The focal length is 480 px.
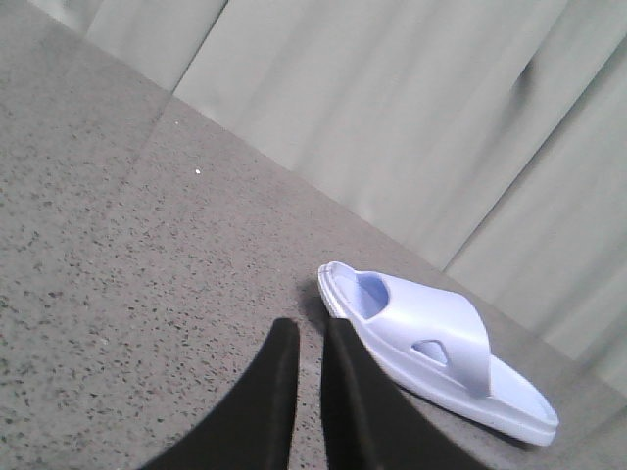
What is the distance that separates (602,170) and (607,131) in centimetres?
5.4

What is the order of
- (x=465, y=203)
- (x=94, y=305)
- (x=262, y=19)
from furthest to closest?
(x=465, y=203)
(x=262, y=19)
(x=94, y=305)

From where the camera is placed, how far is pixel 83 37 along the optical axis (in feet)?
1.88

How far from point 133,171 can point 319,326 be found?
180 mm

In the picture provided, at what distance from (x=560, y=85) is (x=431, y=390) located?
0.44m

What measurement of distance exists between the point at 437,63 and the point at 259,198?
0.29 metres

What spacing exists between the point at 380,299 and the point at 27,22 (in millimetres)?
458

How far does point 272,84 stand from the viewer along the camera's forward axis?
0.60m

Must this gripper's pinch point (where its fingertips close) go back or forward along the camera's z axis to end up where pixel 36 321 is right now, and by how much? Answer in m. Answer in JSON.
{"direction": "forward", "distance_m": 0.084}

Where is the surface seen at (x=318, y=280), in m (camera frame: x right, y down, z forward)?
(0.003, 0.046, 0.341)

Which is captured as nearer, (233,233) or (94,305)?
(94,305)

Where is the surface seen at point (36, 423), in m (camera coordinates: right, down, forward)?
(-0.094, 0.071, 0.166)

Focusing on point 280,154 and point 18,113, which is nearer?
point 18,113

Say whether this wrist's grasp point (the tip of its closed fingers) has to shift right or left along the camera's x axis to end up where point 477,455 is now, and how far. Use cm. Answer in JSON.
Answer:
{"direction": "right", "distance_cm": 11.0}

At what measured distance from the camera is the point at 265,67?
1.932 feet

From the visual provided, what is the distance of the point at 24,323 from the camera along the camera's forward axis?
0.643 feet

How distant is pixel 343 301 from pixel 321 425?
0.09 meters

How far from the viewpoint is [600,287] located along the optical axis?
0.71 metres

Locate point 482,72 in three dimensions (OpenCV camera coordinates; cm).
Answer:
(20.7, -17.5, 59.7)

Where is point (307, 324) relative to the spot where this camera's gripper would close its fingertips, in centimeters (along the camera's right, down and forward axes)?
(-0.4, 4.2, 21.5)

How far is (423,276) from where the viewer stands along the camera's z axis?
0.61 meters

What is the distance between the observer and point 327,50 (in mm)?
586

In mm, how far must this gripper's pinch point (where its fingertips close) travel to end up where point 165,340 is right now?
143

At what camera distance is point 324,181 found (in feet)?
2.13

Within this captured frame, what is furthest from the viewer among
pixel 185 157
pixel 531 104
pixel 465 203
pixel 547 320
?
pixel 547 320

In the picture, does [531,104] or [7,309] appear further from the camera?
[531,104]

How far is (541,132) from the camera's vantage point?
2.030ft
